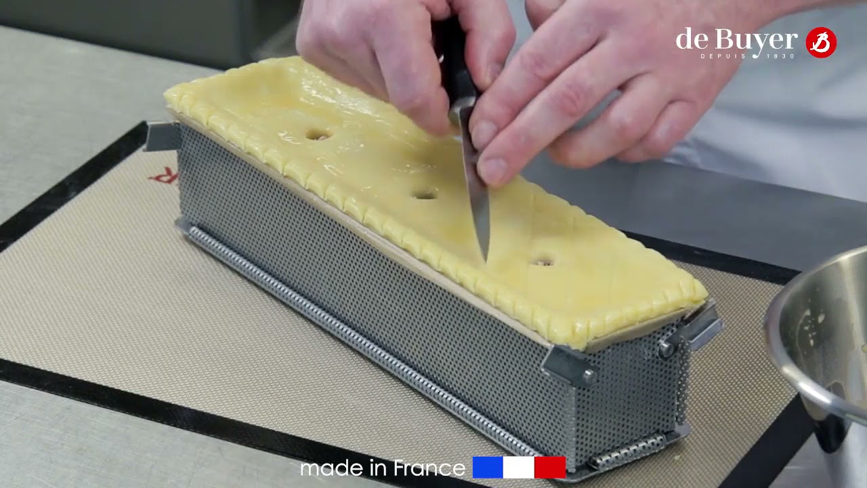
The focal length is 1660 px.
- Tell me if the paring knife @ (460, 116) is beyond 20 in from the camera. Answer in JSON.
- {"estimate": true}
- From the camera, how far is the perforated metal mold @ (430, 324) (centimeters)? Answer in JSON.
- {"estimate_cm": 77.6}
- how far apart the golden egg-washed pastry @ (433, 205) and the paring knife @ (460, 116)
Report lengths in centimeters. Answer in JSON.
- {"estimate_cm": 4.6}
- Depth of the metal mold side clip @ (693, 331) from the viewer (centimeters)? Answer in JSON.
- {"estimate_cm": 73.5}
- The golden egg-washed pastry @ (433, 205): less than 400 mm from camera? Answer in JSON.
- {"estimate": false}
